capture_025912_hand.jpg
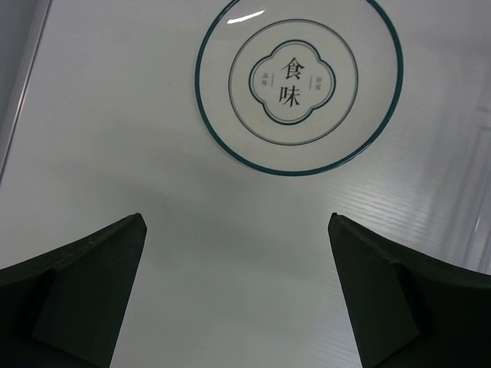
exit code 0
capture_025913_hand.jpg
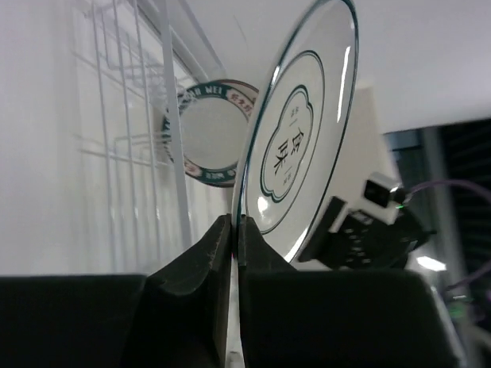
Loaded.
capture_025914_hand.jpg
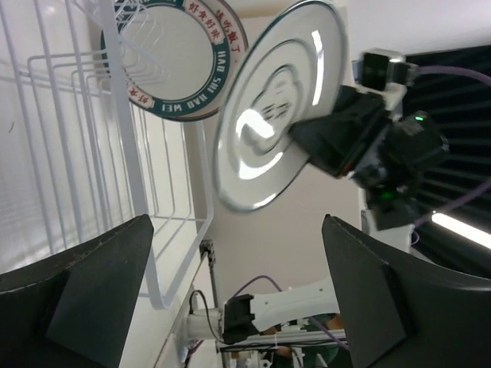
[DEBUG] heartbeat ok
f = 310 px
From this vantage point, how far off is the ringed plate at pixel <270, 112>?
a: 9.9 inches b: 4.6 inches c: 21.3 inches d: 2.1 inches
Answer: a
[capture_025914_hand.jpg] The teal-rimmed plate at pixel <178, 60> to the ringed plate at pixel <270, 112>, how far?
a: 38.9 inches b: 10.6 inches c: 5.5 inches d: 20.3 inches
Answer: b
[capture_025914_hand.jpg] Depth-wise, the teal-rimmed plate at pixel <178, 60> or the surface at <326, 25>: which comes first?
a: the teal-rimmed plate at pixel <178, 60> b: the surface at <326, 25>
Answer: b
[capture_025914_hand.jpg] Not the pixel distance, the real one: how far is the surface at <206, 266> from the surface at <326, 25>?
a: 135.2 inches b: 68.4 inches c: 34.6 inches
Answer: c
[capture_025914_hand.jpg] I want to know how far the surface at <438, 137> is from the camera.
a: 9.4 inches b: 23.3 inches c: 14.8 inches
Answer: c
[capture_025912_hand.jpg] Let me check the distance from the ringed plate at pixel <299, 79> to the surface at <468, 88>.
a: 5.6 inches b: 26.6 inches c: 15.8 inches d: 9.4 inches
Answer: a
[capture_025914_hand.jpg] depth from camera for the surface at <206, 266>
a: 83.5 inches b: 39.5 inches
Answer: b
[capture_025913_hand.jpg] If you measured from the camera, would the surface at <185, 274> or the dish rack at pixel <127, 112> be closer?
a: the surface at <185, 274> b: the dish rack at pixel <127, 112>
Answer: a
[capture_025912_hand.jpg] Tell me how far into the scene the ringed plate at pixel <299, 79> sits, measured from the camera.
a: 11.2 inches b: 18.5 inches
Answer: a
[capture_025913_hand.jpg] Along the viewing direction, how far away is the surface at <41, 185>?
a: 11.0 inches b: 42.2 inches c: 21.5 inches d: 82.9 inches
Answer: a
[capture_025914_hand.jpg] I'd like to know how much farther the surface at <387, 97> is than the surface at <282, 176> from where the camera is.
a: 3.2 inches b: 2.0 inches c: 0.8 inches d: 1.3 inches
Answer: b
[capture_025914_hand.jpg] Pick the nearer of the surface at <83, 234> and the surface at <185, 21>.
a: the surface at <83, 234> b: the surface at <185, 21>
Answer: a
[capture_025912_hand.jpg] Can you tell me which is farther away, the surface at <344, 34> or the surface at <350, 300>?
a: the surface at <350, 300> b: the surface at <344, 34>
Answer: b
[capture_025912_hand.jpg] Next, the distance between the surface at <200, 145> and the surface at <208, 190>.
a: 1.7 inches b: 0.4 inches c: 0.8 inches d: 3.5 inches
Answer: a
